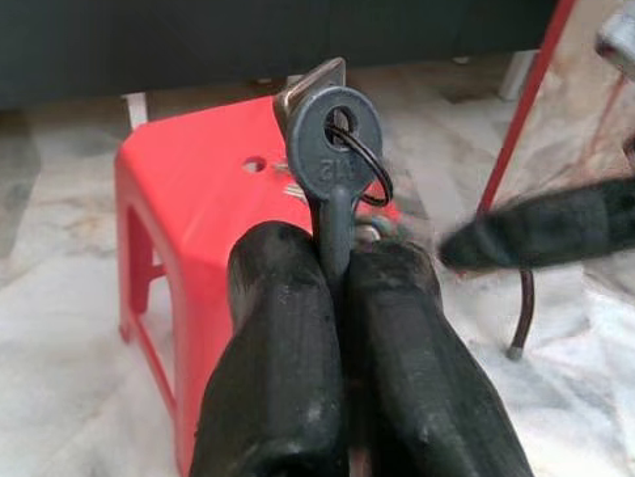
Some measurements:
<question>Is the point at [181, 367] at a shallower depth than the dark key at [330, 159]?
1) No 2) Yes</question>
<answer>1</answer>
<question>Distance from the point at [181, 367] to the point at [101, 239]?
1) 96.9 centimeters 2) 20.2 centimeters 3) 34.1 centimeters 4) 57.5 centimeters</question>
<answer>4</answer>
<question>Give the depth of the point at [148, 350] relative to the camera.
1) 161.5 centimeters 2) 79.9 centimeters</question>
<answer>2</answer>
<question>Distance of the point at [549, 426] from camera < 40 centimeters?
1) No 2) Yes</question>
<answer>1</answer>
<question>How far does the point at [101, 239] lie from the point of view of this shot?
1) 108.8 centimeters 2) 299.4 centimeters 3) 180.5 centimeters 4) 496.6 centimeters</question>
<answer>1</answer>
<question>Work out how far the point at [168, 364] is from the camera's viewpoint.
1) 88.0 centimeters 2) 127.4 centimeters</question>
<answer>1</answer>
